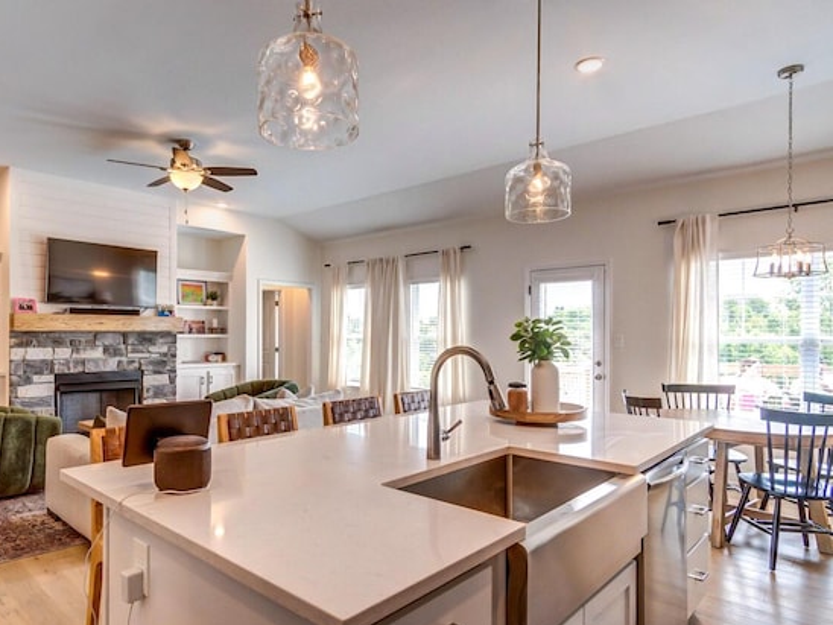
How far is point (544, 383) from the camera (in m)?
2.44
